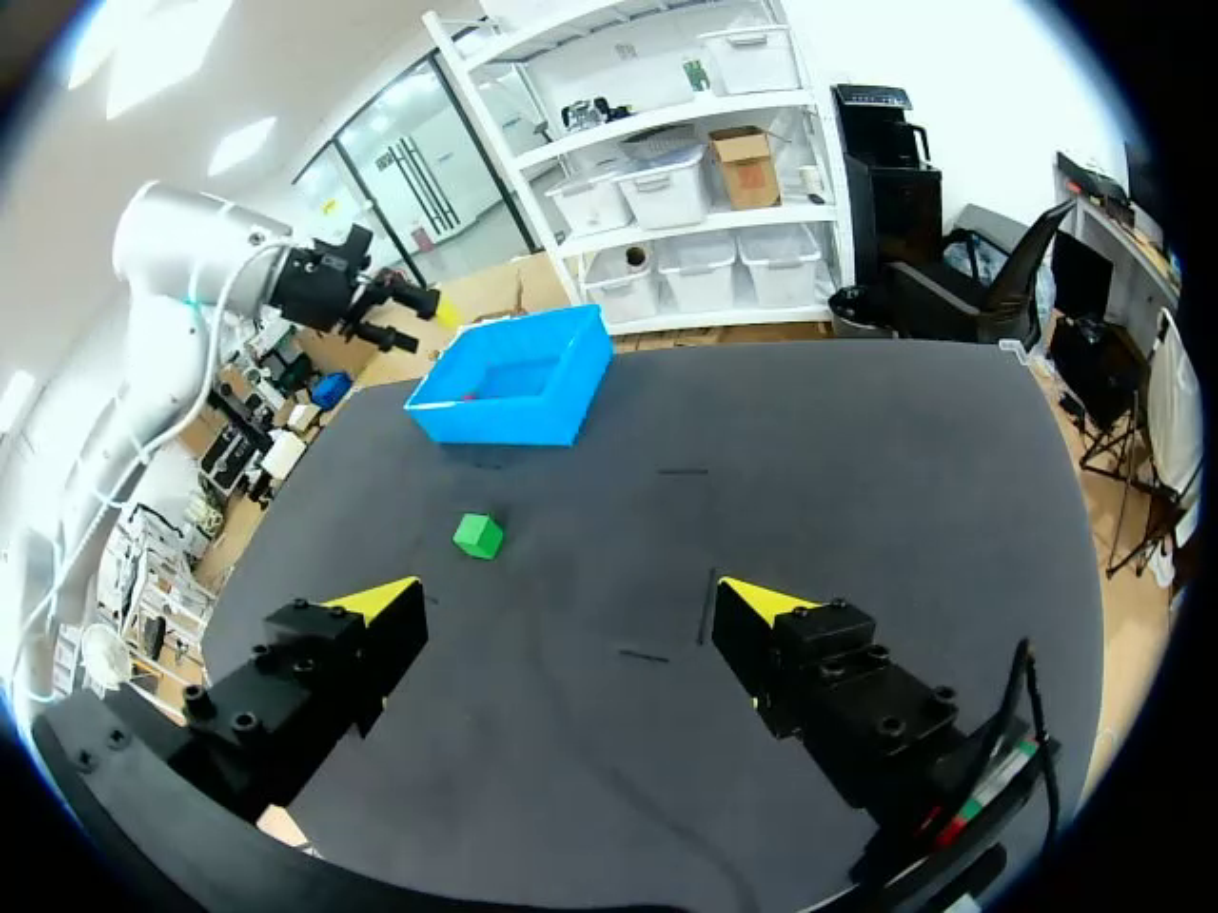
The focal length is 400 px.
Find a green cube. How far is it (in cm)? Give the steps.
Pixel: (478, 539)
Endpoints: (459, 526), (502, 547)
Apparent size = √((502 - 459)² + (547 - 526)²) = 48 px
Actual size ≈ 4.4 cm
Depth = focal length · actual size / apparent size = 400 · 4.4 / 48 = 36.7 cm
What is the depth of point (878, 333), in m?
0.977
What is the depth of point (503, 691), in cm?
26.2
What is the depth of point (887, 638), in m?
0.182
